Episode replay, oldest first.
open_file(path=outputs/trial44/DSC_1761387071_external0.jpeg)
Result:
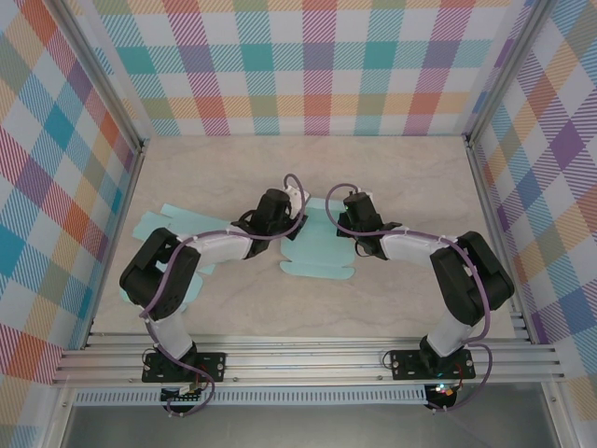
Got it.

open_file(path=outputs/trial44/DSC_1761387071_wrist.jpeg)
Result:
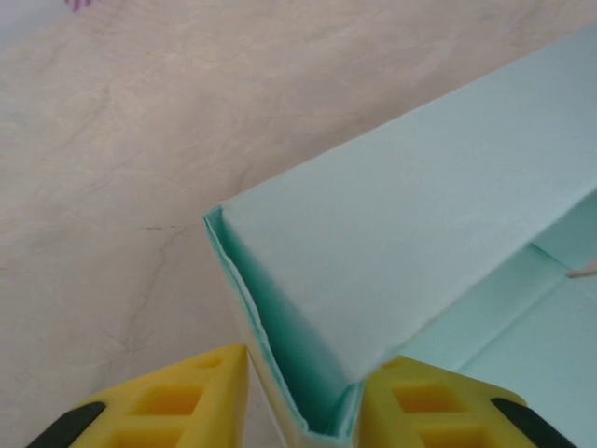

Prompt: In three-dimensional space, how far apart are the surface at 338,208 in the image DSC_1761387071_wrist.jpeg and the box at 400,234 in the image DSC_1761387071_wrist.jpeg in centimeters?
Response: Straight line: 1.9 centimetres.

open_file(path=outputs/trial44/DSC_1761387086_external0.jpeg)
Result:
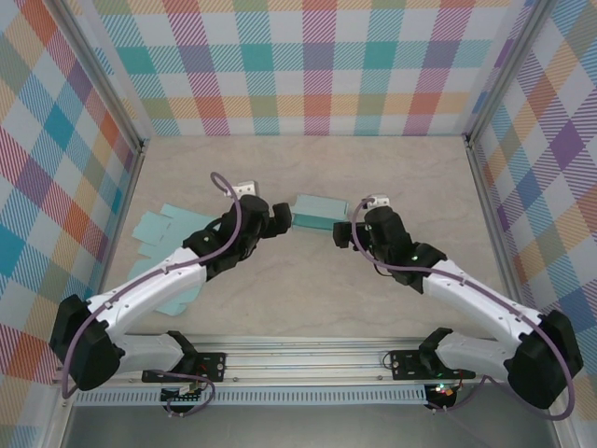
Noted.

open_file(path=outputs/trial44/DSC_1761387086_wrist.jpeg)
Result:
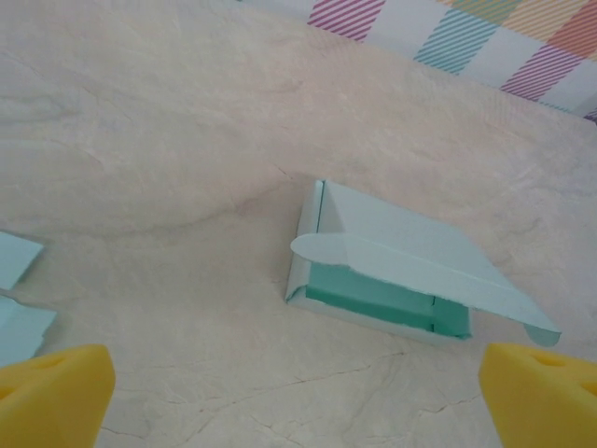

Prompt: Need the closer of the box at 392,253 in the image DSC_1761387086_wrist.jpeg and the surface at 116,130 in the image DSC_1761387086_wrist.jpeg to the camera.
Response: Pretty sure it's the box at 392,253 in the image DSC_1761387086_wrist.jpeg.

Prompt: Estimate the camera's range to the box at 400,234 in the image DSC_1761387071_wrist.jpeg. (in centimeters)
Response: I'd say 9.5 centimetres.

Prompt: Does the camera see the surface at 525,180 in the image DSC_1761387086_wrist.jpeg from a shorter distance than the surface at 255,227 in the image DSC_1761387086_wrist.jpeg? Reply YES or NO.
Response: NO

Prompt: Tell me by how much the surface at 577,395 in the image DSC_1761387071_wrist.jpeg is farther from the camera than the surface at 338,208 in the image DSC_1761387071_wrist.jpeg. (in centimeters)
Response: 4.7 centimetres, approximately.

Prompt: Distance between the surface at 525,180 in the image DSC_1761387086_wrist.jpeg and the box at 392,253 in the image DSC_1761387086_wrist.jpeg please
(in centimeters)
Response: Somewhere around 37.9 centimetres.

